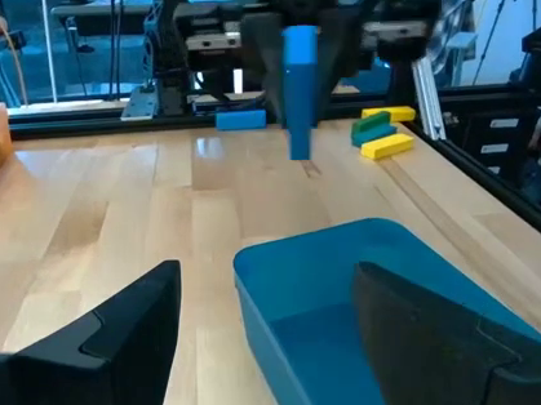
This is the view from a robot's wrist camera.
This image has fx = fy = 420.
Give the 3D distance separating pixel column 218, row 56 and pixel column 262, row 334. Round it.
=> 0.21 metres.
Can you tell how far pixel column 511, row 158 is from the camera? Round it.
=> 0.77 metres.
Can you tell how much farther the camera is from pixel column 72, row 110 than from pixel column 218, row 56? Round it.
=> 0.36 metres.
please estimate depth for pixel column 262, row 334
Round it.
=> 0.24 metres.
